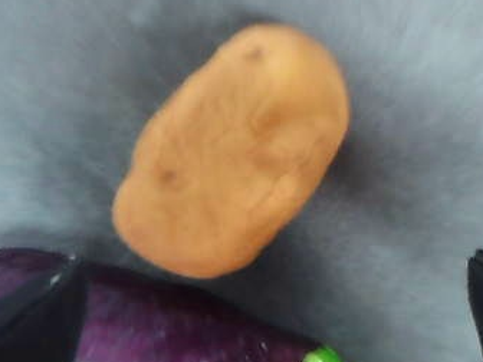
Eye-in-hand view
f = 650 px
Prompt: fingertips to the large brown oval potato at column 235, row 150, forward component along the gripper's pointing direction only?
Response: About 3.3 in

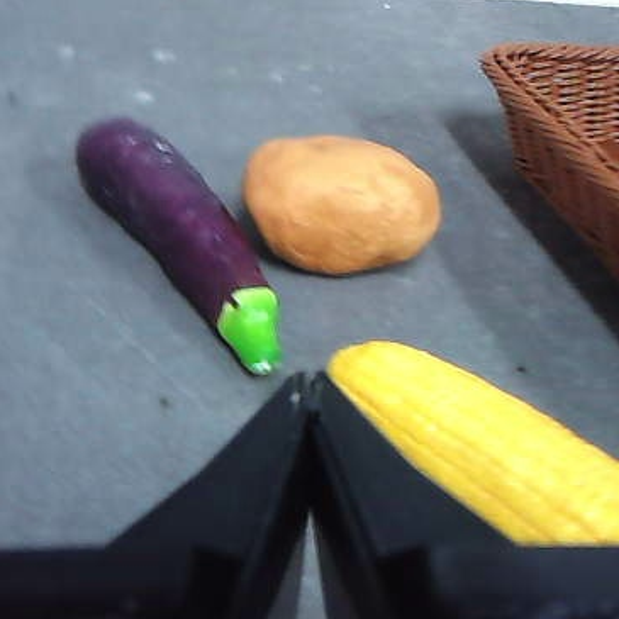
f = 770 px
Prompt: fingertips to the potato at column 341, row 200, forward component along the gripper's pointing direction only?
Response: About 7.7 in

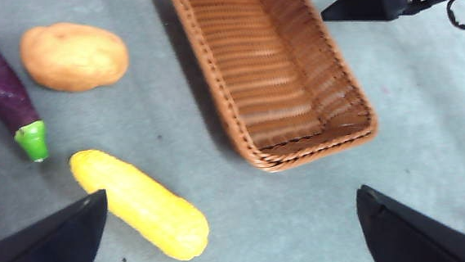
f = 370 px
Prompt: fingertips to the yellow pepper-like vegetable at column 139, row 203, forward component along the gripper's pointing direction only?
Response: About 5.7 in

